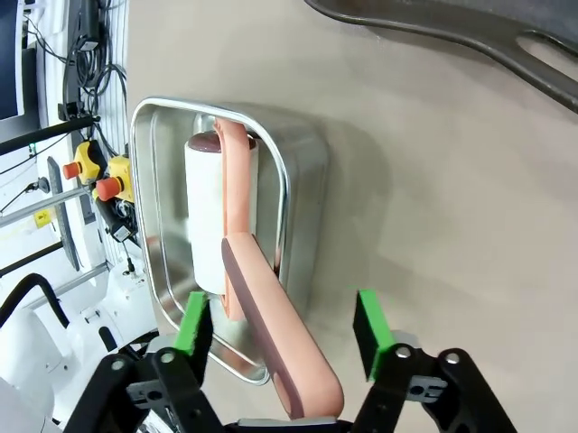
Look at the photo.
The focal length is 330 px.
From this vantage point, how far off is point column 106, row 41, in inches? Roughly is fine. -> About 21 inches.
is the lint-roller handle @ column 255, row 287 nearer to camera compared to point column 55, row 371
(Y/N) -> Y.
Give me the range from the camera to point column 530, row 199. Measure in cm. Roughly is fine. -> About 12 centimetres.
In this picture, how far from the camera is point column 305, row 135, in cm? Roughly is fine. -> About 16 centimetres.
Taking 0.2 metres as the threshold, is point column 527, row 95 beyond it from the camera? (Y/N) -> N.
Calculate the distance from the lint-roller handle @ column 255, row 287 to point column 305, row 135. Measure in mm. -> About 79 millimetres.
